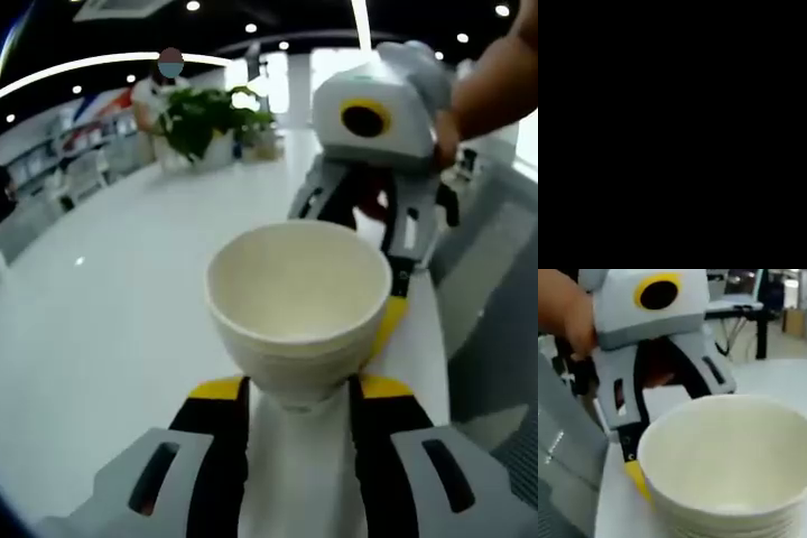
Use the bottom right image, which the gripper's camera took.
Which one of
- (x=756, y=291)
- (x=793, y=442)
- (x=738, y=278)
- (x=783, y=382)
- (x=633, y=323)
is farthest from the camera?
(x=738, y=278)

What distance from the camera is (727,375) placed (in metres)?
0.17

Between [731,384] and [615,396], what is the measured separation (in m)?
0.09

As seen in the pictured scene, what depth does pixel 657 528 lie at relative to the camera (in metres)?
0.17

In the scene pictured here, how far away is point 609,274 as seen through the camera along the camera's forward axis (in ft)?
0.38

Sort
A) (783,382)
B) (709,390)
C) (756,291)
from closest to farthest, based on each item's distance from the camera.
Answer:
1. (709,390)
2. (783,382)
3. (756,291)

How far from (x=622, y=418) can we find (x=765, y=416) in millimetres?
91

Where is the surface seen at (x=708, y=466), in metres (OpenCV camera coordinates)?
(0.021, 0.037, 0.122)

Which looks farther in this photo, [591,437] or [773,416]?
[591,437]

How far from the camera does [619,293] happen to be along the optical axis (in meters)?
0.12

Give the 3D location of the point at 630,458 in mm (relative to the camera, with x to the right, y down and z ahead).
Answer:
(-28, 34, 138)

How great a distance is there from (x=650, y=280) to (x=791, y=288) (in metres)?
6.13

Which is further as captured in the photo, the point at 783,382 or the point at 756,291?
the point at 756,291

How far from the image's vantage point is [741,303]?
51.5 cm

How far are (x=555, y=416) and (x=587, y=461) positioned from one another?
71 mm

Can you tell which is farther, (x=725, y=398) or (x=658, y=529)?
(x=658, y=529)

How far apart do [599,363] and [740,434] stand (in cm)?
11.4

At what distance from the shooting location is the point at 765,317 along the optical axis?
61.0 cm

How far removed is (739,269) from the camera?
601mm

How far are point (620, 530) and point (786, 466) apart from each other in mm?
157

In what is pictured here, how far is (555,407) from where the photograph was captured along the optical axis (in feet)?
0.85

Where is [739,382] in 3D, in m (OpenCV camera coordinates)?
(0.131, -0.044, 0.429)

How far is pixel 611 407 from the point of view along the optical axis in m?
0.15
